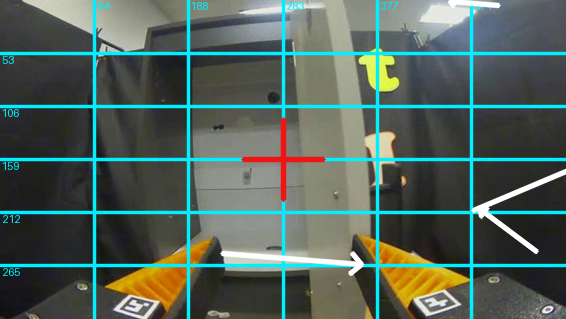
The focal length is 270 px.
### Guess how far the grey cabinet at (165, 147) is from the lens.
61.7 centimetres.

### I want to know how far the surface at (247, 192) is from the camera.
79.3 centimetres.

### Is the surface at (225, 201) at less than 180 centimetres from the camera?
Yes.

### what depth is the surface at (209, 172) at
80.2 centimetres.

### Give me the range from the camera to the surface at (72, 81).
106.2 centimetres.

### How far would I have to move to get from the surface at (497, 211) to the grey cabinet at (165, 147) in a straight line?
115.2 centimetres.

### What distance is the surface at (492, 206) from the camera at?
81.1 centimetres.

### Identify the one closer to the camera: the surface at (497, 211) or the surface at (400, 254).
The surface at (400, 254).

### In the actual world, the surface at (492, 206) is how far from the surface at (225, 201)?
98.2 centimetres.

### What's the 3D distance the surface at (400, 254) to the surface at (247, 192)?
69.8 centimetres.

